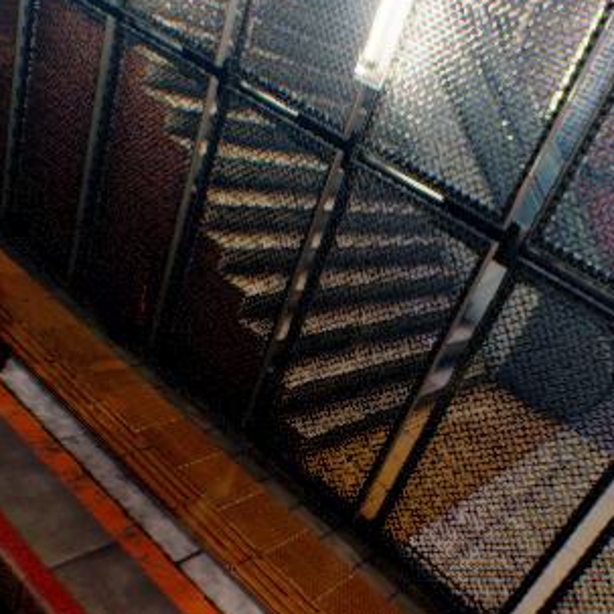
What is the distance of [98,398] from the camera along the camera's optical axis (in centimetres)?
536

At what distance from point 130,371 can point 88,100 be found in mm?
2399

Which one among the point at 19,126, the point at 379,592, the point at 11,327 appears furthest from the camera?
the point at 19,126

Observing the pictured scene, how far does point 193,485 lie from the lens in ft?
15.7

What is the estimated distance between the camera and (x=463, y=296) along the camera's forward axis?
13.4 feet

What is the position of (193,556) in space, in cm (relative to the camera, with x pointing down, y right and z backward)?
(167, -76, -415)

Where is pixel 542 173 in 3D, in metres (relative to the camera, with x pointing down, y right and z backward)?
(-2.27, 4.17, -11.83)

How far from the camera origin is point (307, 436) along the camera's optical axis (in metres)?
5.39

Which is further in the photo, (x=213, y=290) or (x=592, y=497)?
(x=213, y=290)

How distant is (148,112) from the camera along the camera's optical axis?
5.79m

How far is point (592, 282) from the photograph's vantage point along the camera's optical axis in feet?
11.6

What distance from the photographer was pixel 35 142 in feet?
24.3

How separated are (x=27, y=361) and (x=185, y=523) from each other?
6.82 ft

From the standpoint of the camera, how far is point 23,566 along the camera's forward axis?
12.2ft

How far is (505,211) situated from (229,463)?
2848mm

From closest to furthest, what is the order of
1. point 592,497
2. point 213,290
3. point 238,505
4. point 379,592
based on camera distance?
1. point 592,497
2. point 379,592
3. point 238,505
4. point 213,290

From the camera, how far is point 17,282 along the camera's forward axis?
661 centimetres

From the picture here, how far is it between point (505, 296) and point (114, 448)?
9.92 feet

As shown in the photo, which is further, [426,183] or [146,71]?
[146,71]

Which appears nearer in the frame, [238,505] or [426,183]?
[426,183]

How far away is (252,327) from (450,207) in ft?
7.10

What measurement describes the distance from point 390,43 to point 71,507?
353 centimetres

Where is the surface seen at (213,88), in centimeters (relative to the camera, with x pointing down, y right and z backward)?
(-156, -67, -528)
